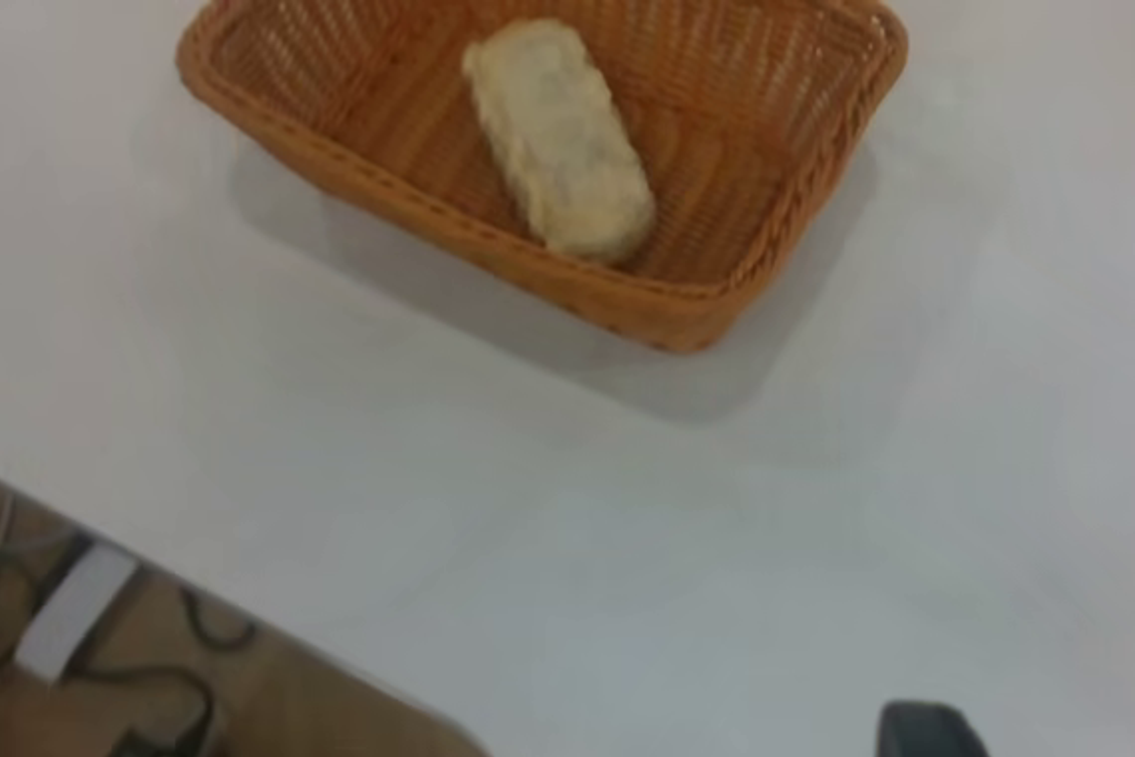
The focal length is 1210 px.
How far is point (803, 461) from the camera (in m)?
0.563
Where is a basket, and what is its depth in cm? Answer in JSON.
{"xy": [672, 319], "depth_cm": 50.2}
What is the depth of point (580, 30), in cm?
63.6
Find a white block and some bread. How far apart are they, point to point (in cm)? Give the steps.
White block: pixel (76, 608), depth ≈ 145.3 cm
Bread: pixel (558, 136), depth ≈ 57.0 cm
Difference in the image plane ≈ 68.4 cm
Depth difference = 145.3 - 57.0 = 88.3 cm
Distance = √(difference in the image plane² + depth difference²) = √(68.4² + 88.3²) = 111.7 cm
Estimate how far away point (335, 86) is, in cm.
62.8
